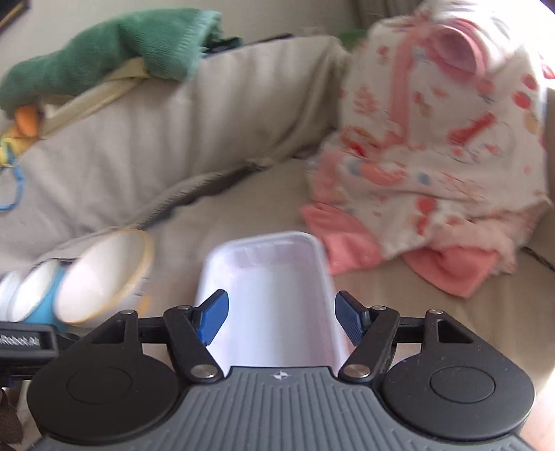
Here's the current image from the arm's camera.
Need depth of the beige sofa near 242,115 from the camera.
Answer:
48.6 centimetres
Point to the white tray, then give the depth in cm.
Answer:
274,295, 25.6 centimetres
